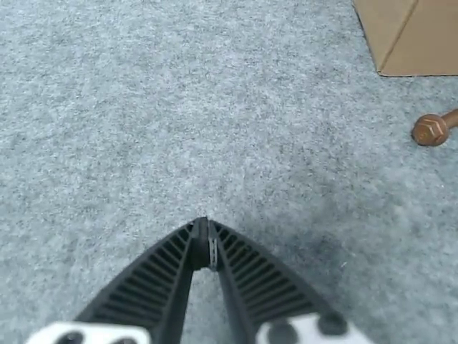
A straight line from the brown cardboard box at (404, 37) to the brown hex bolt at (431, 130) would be 2.6 inches long.
